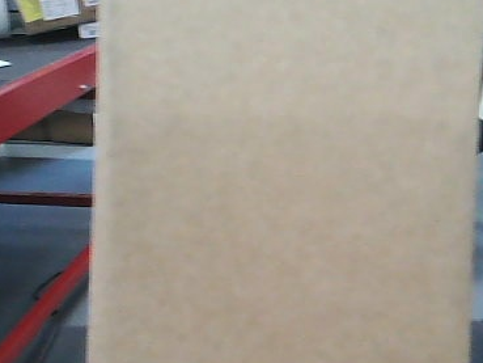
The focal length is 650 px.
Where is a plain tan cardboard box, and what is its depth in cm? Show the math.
Location: (283, 211)
Edges: (95, 205), (474, 213)
Apparent span = √((474 − 95)² + (213 − 205)²) = 379 px
True span ≈ 4.9 cm
Distance = focal length × true span / apparent span = 650 × 4.9 / 379 = 8.4 cm
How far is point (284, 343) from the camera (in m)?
0.08
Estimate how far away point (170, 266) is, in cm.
8.1
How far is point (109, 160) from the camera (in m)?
0.08
